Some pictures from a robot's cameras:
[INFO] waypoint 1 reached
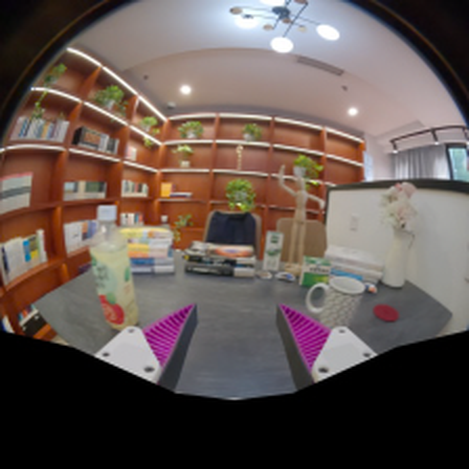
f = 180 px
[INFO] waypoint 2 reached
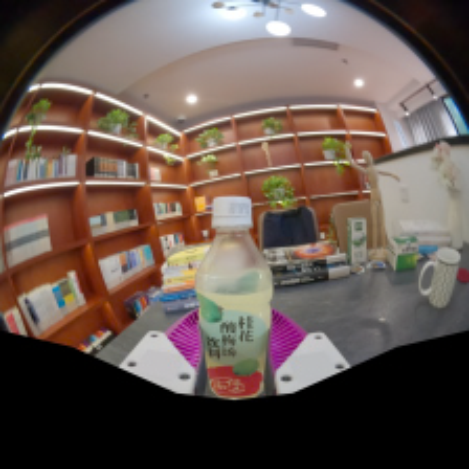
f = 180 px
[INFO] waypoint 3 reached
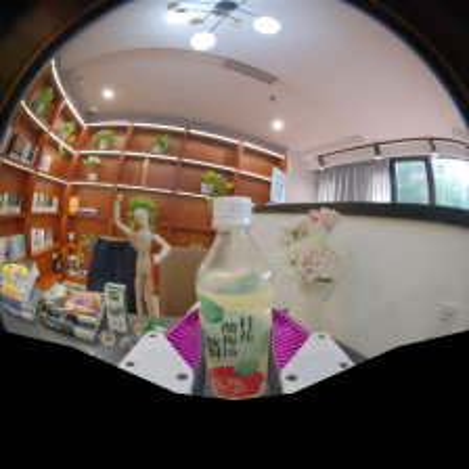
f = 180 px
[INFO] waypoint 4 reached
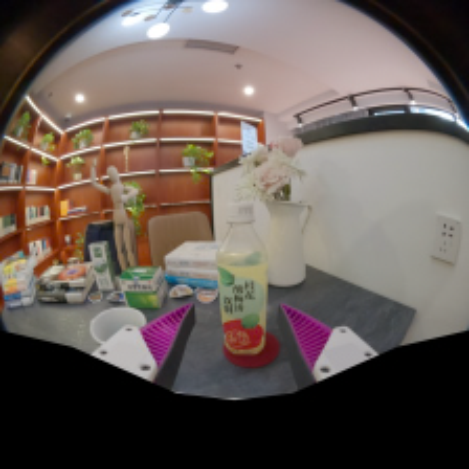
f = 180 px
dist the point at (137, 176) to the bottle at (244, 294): 238 cm
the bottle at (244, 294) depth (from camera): 18 cm
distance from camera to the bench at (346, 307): 30 cm
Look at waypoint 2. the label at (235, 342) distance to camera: 10 cm
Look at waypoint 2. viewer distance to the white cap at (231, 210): 11 cm
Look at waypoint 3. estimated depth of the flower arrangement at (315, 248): 35 cm
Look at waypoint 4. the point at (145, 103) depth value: 174 cm
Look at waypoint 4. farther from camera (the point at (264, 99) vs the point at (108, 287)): The point at (264, 99)
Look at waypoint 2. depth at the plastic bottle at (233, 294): 9 cm
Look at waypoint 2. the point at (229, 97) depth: 189 cm
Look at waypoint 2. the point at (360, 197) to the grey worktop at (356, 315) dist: 239 cm
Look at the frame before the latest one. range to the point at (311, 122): 180 cm
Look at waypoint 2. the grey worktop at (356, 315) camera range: 23 cm
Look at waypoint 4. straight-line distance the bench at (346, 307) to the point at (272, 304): 16 cm
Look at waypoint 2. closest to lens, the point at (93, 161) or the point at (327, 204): The point at (93, 161)
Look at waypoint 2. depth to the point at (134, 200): 180 cm
